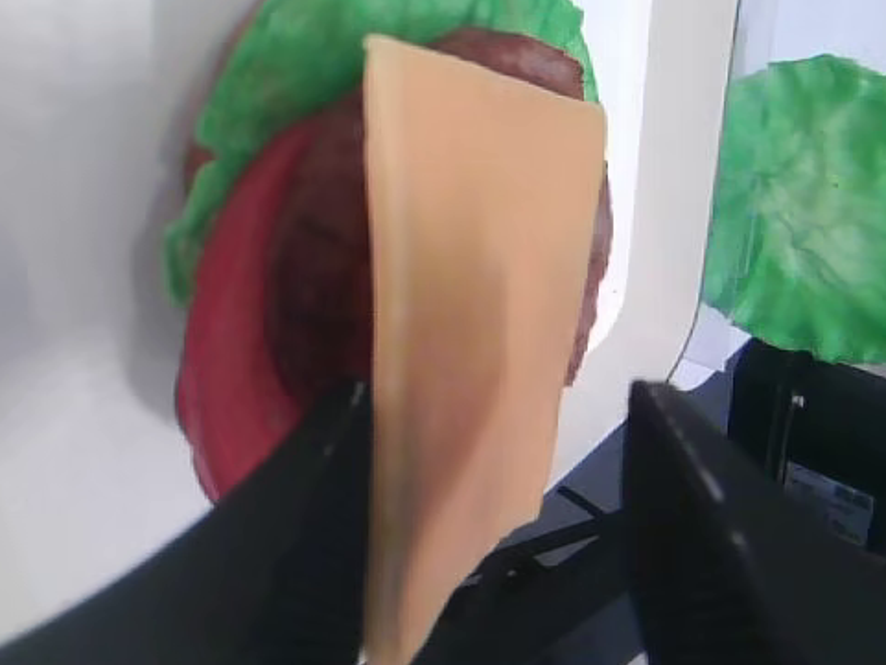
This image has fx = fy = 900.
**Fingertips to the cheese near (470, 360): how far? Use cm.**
Distance is 1.5 centimeters.

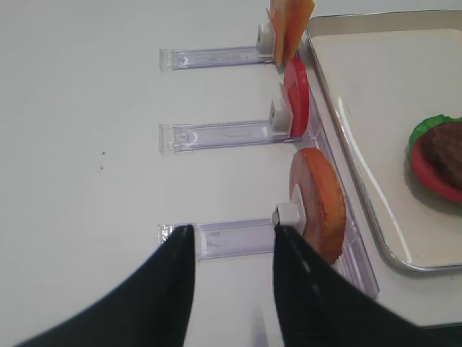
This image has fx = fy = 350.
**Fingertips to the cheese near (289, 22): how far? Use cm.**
Distance is 36.9 centimeters.

